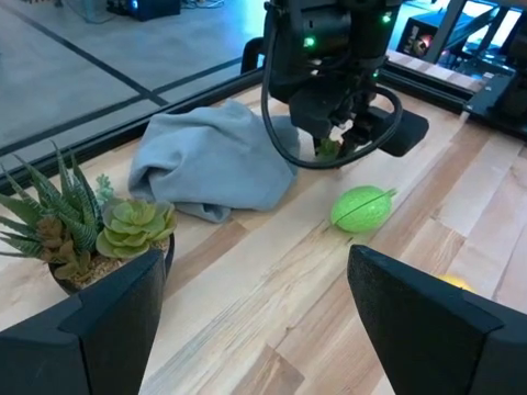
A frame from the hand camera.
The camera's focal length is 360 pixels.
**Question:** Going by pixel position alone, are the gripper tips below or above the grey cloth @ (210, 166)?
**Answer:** below

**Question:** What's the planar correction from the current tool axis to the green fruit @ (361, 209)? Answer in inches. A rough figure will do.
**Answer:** right: 5 in and down: 3 in

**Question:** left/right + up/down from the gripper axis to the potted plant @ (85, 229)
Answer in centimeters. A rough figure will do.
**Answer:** left: 11 cm and down: 5 cm

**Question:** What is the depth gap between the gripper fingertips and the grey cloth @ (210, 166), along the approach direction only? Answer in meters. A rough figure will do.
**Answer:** 0.28 m

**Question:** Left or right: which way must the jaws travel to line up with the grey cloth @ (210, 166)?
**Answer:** left

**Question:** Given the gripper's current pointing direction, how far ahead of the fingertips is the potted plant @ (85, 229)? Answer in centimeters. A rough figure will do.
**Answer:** 14 cm

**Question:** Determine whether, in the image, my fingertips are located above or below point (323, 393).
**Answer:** above

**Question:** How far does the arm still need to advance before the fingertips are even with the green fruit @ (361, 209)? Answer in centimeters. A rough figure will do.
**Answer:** 26 cm

